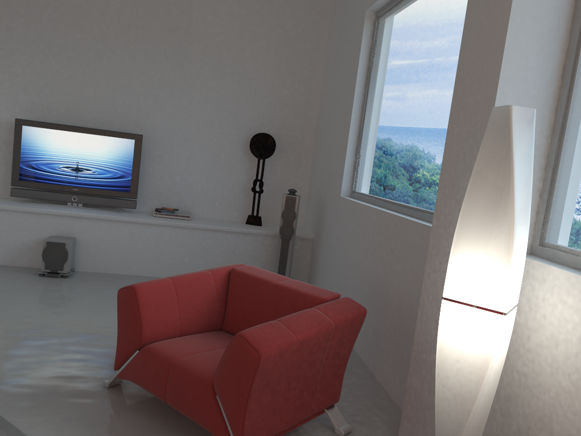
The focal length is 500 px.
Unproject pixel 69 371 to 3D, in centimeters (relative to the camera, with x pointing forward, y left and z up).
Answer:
(318, 139, -97)

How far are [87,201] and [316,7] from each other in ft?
11.8

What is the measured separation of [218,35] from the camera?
6.06 m

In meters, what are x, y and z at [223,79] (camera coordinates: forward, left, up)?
(6.14, 0.81, 1.68)

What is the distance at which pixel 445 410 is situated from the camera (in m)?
1.94

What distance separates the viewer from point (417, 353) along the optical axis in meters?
2.67

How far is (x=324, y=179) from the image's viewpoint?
225 inches

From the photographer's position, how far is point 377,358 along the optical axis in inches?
146

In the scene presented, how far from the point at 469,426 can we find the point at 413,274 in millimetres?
1450

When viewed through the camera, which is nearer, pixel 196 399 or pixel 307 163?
pixel 196 399

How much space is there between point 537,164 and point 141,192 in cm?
484

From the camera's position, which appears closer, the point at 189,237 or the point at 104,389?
the point at 104,389

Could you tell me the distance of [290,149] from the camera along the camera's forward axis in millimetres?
6399

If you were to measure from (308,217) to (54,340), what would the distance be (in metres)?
3.40

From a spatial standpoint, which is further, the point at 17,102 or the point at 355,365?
the point at 17,102

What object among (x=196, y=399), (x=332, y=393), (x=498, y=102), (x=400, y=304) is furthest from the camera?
(x=400, y=304)

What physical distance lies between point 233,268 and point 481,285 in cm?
190

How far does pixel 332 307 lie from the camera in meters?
2.81

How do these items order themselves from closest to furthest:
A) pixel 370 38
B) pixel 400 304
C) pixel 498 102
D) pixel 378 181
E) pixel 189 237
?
pixel 498 102
pixel 400 304
pixel 378 181
pixel 370 38
pixel 189 237

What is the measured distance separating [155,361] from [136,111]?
4.05 meters

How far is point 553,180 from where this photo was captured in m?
2.25

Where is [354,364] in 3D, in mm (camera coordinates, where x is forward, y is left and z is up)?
(3895, -496, -1131)

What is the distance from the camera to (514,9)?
2163mm
